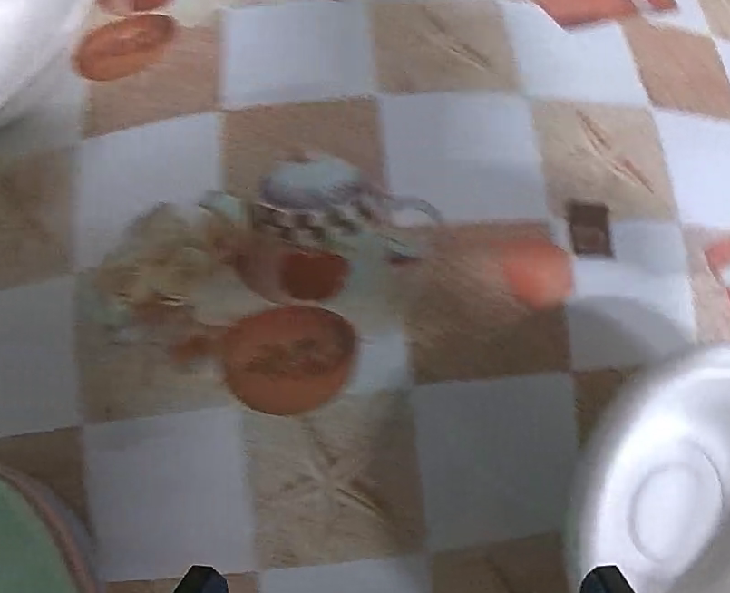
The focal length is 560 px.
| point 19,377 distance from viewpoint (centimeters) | 18.6 |
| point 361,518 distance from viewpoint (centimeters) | 18.1 |
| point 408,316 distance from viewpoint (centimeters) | 19.6 |
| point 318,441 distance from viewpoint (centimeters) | 18.6 |
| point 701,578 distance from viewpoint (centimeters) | 17.8 |
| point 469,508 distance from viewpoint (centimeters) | 18.3 |
